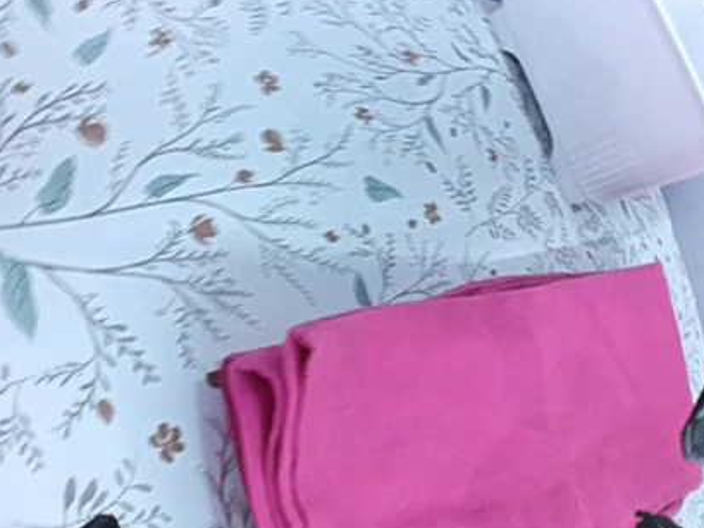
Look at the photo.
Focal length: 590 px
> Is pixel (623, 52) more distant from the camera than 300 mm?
Yep.
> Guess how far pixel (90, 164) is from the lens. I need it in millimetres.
Approx. 256 mm.
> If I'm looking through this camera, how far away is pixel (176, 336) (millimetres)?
Approx. 261 mm.
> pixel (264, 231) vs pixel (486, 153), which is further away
Pixel (486, 153).
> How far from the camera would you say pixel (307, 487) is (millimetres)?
Approx. 237 mm.
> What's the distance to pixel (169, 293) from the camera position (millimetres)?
Approx. 266 mm.
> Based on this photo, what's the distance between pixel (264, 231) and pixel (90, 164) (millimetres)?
Approx. 98 mm.
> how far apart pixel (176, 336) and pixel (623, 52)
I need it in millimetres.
Approx. 410 mm.
